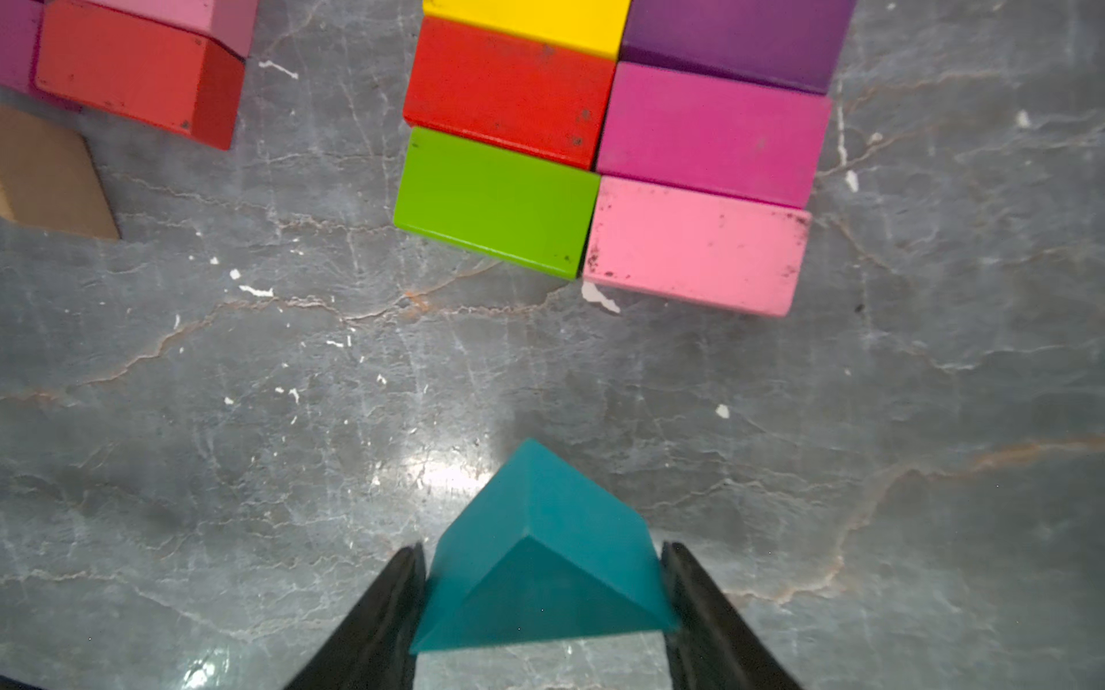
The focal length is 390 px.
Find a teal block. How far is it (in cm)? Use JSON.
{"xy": [547, 566], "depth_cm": 7.3}
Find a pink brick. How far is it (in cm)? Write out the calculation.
Location: (677, 242)
Edge pixels: (592, 227), (800, 266)
Apparent size = √((800 − 592)² + (266 − 227)²) = 212 px
Real size ≈ 6.0 cm
Distance from the camera = focal length × real size / apparent size = 390 × 6.0 / 212 = 11.0 cm
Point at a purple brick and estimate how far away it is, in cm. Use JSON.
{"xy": [769, 41], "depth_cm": 10.8}
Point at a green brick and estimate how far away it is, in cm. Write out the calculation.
Location: (500, 202)
Edge pixels: (402, 178), (588, 228)
Apparent size = √((588 − 402)² + (228 − 178)²) = 193 px
Real size ≈ 6.0 cm
Distance from the camera = focal length × real size / apparent size = 390 × 6.0 / 193 = 12.1 cm
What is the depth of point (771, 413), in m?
0.13
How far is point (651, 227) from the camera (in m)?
0.11
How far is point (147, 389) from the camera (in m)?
0.15
